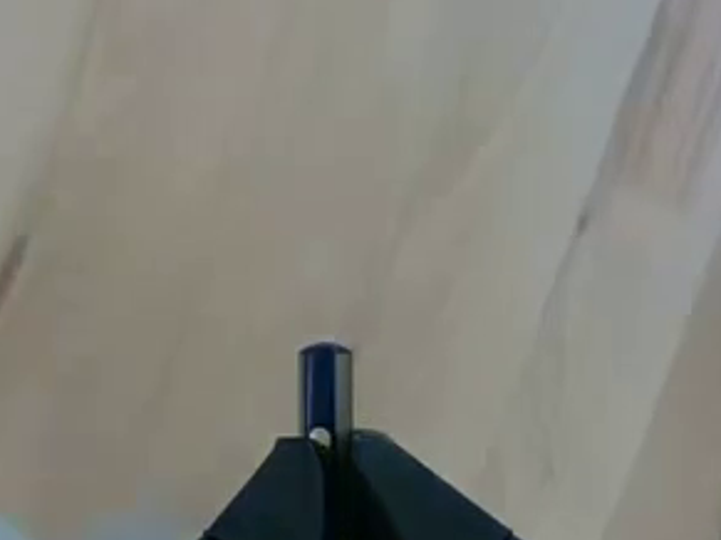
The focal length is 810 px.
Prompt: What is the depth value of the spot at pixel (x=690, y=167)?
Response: Approximately 0.250 m

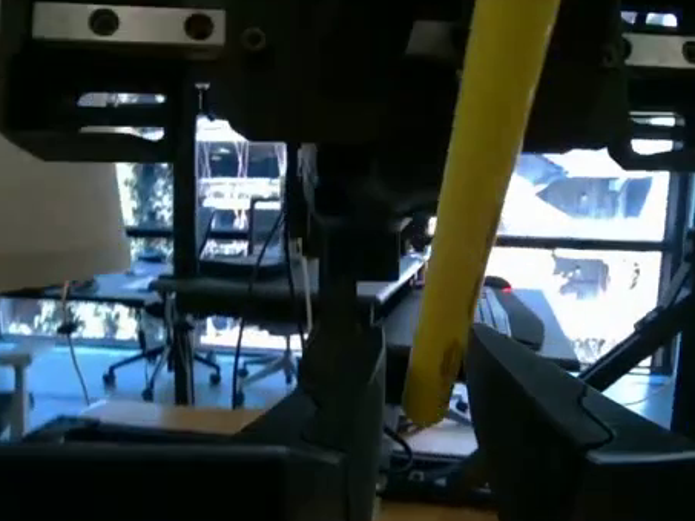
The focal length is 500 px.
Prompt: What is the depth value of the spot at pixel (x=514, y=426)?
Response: Approximately 0.076 m

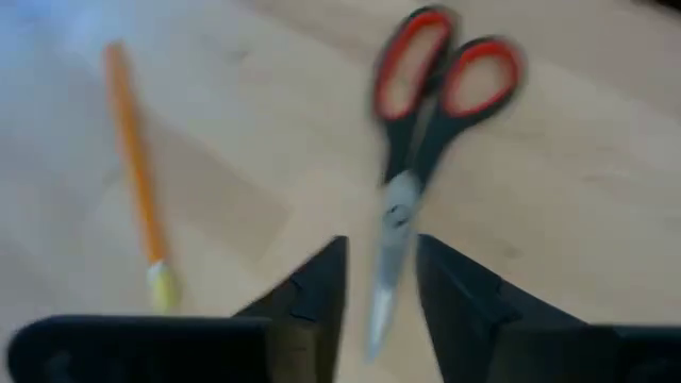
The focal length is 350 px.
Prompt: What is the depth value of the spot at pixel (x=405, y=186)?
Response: Approximately 0.187 m

